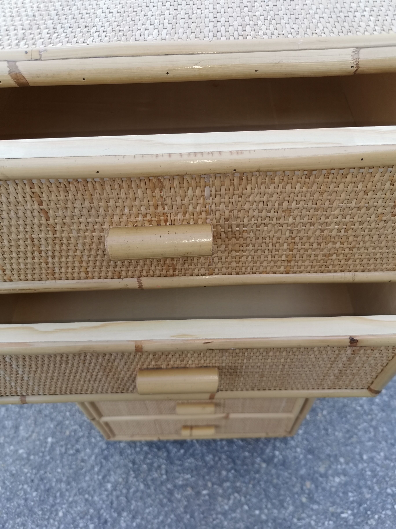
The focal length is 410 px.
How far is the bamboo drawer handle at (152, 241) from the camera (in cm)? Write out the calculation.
Endpoints: (104, 243), (213, 239)
Actual size ≈ 9.2 cm
Size in pixels = √((213 - 104)² + (243 - 239)²) = 109 px
Distance = focal length × actual size / size in pixels = 410 × 9.2 / 109 = 34.6 cm
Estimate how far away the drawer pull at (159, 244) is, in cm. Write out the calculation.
Endpoints: (105, 244), (213, 239)
Actual size ≈ 9.2 cm
Size in pixels = √((213 - 105)² + (244 - 239)²) = 108 px
Distance = focal length × actual size / size in pixels = 410 × 9.2 / 108 = 34.9 cm
